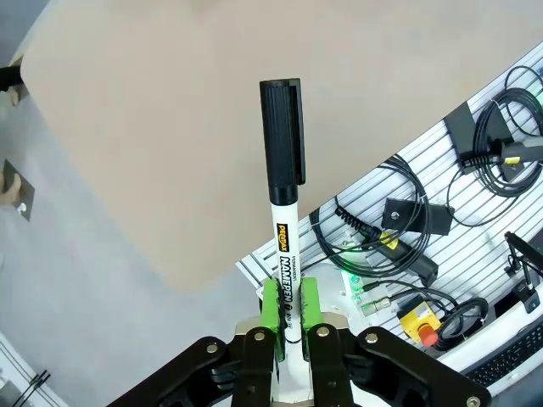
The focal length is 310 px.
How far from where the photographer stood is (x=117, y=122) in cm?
44.1

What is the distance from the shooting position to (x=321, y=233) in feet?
2.002

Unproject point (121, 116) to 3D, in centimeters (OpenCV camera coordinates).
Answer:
(-25.0, -16.2, 43.7)

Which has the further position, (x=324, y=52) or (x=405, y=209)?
(x=405, y=209)

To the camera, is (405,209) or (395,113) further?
(405,209)

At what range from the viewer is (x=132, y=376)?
2.004 m

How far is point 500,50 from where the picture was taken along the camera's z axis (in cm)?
33.7

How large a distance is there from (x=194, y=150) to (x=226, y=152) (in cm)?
5.0

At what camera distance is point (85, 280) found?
5.603 ft

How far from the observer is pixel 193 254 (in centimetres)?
50.6

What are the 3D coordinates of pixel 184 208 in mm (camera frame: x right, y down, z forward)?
(-147, -13, 479)

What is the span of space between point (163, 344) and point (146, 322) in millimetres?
205

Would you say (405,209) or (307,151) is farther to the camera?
(405,209)

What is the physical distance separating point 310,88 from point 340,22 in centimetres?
10.9

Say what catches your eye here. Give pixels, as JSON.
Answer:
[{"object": "marker", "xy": [284, 212]}]

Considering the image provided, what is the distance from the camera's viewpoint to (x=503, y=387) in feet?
2.176

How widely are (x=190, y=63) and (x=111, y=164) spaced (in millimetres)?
217

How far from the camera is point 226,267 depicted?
50.6 cm
